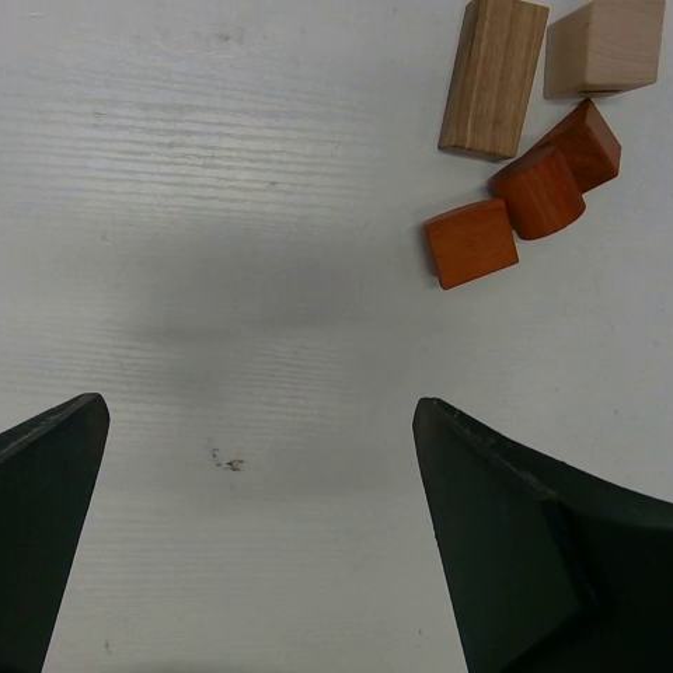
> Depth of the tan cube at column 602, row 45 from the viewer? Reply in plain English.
I'd estimate 208 mm.
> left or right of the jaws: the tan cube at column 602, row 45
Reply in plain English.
Right, as far as I can tell.
